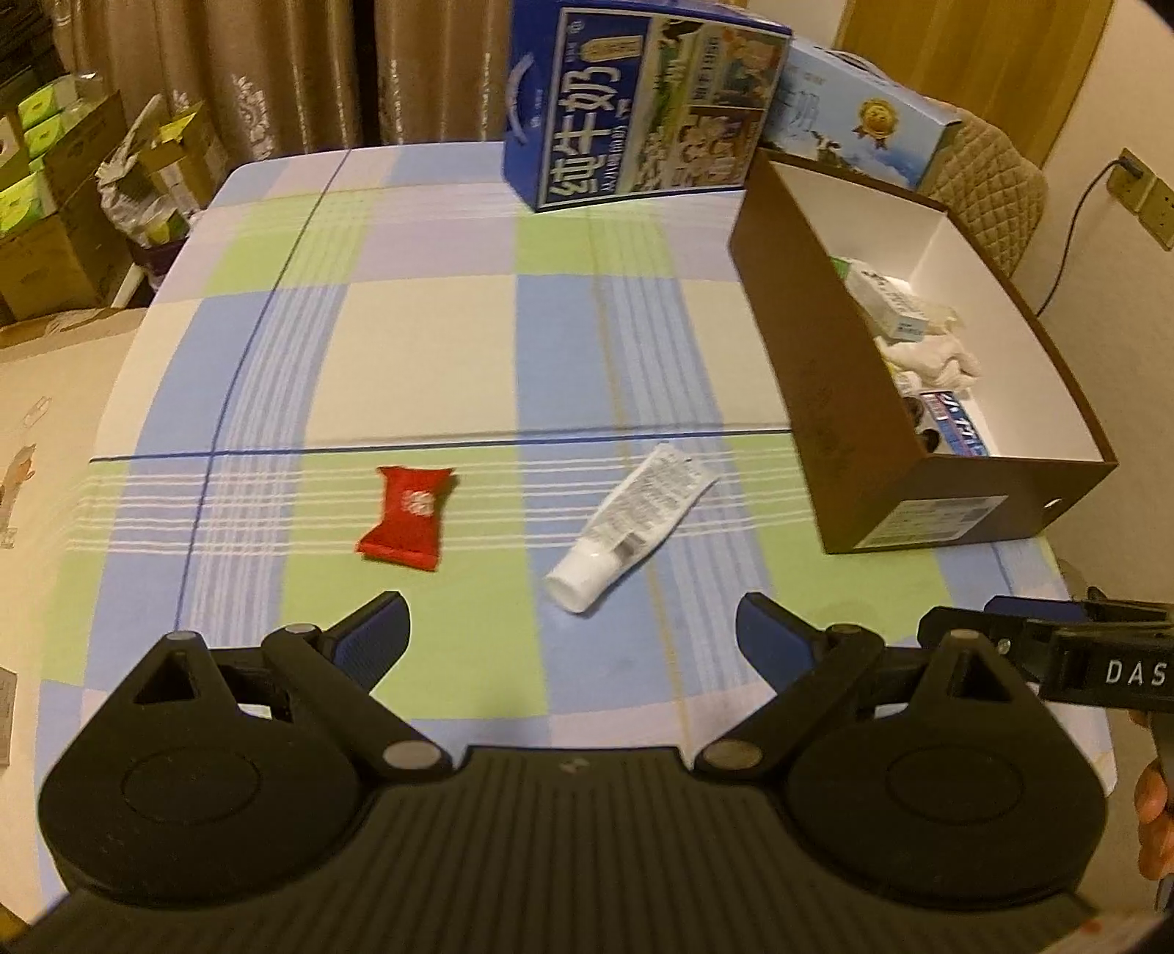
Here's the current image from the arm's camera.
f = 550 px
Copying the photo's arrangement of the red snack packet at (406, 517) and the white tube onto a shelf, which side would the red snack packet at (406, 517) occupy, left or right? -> left
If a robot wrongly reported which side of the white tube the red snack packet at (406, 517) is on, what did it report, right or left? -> right
